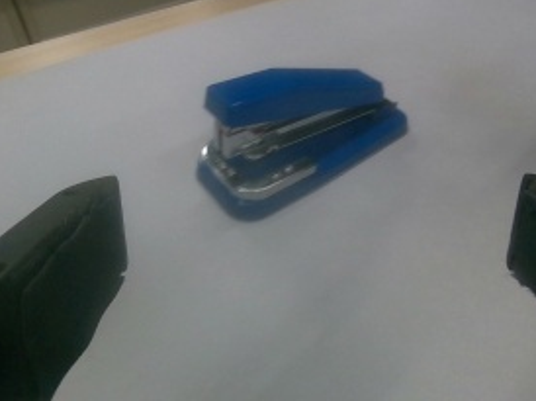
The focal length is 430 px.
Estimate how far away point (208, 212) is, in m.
0.225
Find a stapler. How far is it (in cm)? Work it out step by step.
Pixel: (304, 120)
Opposite edges: (198, 173), (370, 76)
Span in the image = sqrt((370 - 198)^2 + (173 - 76)^2) = 197 px
Real span: about 11.7 cm
Depth = focal length * real span / span in the image = 430 * 11.7 / 197 = 25.5 cm
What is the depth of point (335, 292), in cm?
19.0
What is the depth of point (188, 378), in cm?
16.2
